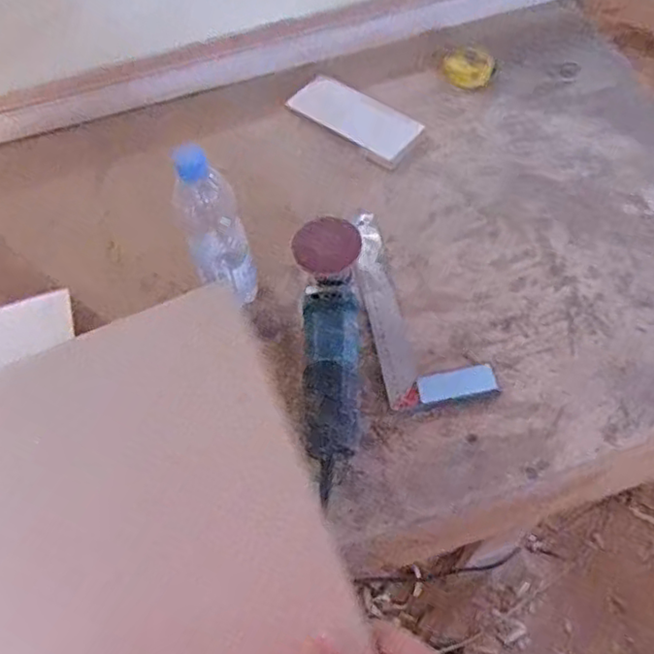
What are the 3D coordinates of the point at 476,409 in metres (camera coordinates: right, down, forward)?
(0.171, 0.095, 0.727)

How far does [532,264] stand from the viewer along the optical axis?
839mm

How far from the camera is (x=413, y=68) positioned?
3.372ft

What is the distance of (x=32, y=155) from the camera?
1003 mm

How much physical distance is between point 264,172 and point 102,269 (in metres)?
0.271

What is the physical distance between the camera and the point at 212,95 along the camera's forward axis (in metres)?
1.044

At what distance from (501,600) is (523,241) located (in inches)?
33.93

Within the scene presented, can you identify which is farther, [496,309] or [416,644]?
[496,309]

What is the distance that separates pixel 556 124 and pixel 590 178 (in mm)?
113

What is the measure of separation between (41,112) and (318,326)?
23.97 inches

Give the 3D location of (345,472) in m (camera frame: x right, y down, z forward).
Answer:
(0.022, 0.161, 0.706)

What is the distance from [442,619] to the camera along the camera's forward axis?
1.350m

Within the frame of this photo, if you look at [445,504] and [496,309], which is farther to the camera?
[496,309]

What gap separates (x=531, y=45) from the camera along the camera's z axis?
3.502ft

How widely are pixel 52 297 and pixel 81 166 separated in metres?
0.286

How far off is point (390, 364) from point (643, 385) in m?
0.294

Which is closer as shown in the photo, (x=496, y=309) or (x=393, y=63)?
(x=496, y=309)

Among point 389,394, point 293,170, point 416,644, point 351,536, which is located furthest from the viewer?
point 293,170

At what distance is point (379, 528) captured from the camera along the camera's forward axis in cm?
67.6

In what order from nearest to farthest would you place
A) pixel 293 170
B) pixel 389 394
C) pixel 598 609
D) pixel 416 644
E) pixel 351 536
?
pixel 416 644 → pixel 351 536 → pixel 389 394 → pixel 293 170 → pixel 598 609

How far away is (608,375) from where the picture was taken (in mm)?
751

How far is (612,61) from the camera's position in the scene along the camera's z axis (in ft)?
3.428

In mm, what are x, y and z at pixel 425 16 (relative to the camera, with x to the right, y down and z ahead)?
(155, -485, 1031)
